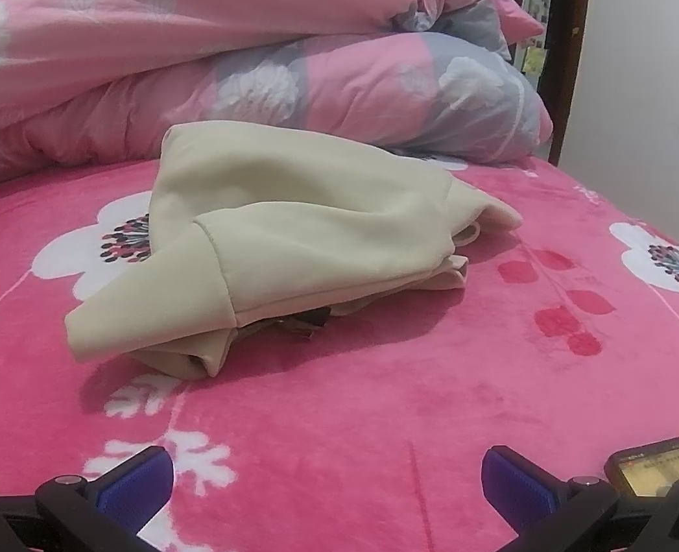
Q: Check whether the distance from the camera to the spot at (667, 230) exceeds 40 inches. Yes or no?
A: yes
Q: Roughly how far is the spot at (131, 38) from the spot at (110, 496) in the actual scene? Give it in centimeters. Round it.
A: 58 centimeters
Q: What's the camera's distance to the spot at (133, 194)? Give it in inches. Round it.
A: 20 inches
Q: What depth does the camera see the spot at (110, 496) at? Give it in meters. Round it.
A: 0.09 meters
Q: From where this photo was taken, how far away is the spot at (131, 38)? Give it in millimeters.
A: 506 millimeters
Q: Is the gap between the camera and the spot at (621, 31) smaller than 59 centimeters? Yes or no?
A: no
